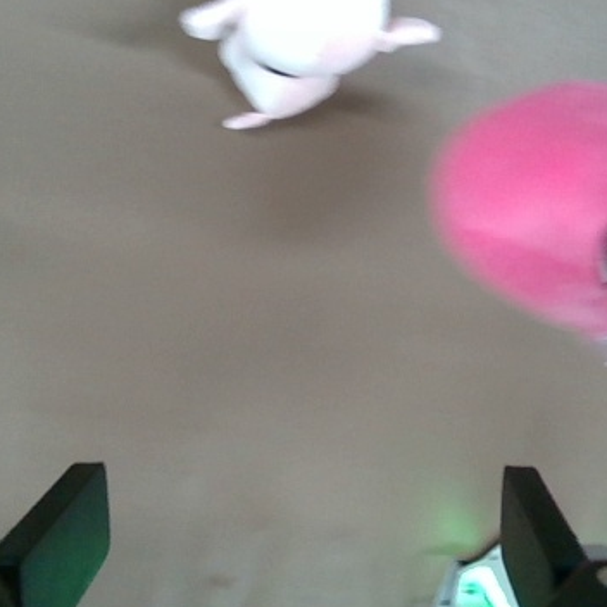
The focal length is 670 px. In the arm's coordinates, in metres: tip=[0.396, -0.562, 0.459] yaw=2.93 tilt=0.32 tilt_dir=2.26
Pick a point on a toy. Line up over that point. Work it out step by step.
Toy: pixel (297, 19)
Spot straight below the gripper: (201, 182)
Offset right in the picture ≈ 0.061 m
Offset up in the picture ≈ 0.128 m
Picture right, in the arm's axes = (cos(yaw), sin(yaw)) = (cos(2.93), sin(2.93)) = (-0.978, 0.210)
Picture up, in the arm's axes = (-sin(yaw), cos(yaw)) = (-0.210, -0.978)
Move = offset right × picture right + offset up × picture up = 0.061 × (-0.978, 0.210) + 0.128 × (-0.210, -0.978) = (-0.087, -0.112) m
New position = tip + move = (0.396, -0.562) + (-0.087, -0.112) = (0.309, -0.674) m
Length of the move = √((-0.087)² + (-0.112)²) = 0.142 m
Already lined up (within 0.02 m)? 0.142 ≥ 0.02, so no
